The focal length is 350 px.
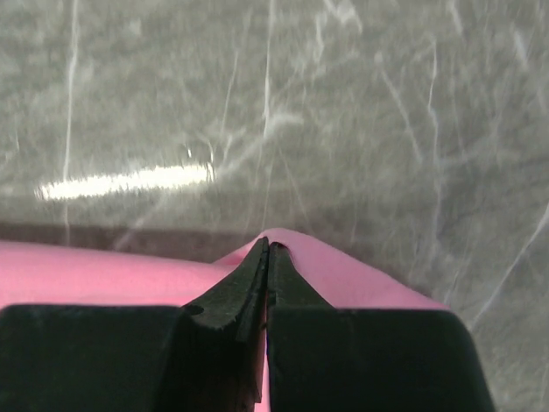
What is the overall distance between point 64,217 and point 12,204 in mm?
34

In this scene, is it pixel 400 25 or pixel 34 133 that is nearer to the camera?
pixel 400 25

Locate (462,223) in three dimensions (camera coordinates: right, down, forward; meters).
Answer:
(0.111, 0.010, 0.199)

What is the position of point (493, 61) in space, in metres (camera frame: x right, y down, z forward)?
(0.123, -0.081, 0.188)

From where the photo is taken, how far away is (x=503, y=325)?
0.672 ft

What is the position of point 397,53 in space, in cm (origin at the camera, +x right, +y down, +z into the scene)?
(6.9, -8.6, 19.0)

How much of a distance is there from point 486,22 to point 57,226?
279 millimetres

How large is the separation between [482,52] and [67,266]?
0.27 metres

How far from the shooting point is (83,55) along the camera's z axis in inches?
7.94

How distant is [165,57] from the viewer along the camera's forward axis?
19.9 cm

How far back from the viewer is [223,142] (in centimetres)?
20.3

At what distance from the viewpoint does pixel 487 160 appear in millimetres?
194

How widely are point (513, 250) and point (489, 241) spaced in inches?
0.60

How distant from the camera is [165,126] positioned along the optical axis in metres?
0.20

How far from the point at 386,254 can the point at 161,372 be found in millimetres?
190

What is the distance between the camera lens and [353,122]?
0.645 ft

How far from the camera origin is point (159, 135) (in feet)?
0.67

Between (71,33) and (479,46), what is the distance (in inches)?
9.18

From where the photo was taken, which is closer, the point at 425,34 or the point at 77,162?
the point at 425,34

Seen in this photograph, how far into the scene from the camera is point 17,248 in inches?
8.36
